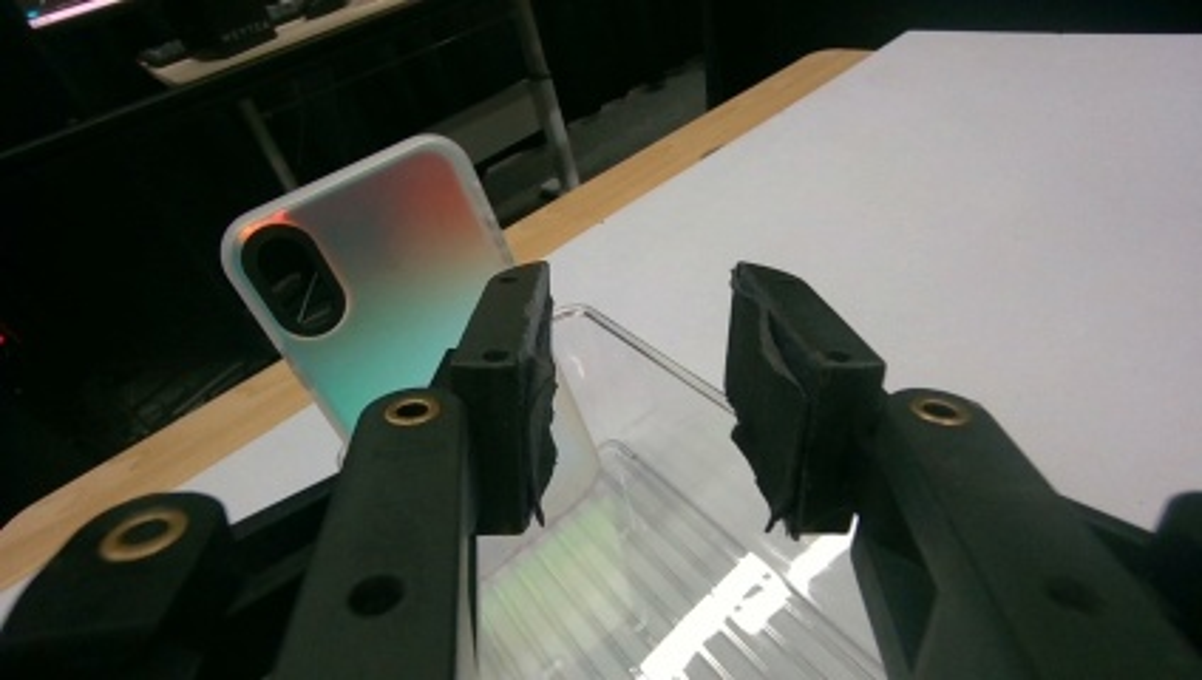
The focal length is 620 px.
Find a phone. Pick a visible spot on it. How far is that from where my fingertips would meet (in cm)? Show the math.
Where the fingertips would meet: pixel (657, 375), depth ~ 11.2 cm
Phone: pixel (361, 262), depth ~ 17.4 cm
Ahead = object depth - fingertip depth = 17.4 - 11.2 = 6.2 cm
Right of the fingertips ~ -7.8 cm
Down from the fingertips ~ -2.8 cm
Total distance = sqrt(ahead**2 + right**2 + down**2) = sqrt(6.2**2 + (-7.8)**2 + (-2.8)**2) = 10.3 cm
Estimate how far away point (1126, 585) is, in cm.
5.1
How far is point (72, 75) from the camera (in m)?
1.106
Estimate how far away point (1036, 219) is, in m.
0.324
